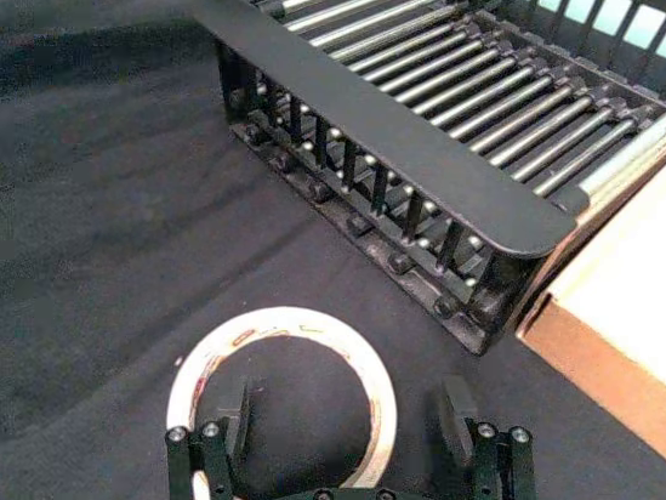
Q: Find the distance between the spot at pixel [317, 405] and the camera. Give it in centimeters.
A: Roughly 20.7 centimeters
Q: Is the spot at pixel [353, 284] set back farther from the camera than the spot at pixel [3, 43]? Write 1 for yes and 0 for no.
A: 0
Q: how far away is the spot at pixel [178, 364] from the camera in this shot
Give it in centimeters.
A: Roughly 21.7 centimeters
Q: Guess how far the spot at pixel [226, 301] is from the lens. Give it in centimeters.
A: Roughly 23.9 centimeters
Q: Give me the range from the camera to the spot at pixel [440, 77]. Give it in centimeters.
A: Roughly 34.3 centimeters
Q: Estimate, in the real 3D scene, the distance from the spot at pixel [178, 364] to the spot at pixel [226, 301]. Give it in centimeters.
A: Roughly 3.8 centimeters
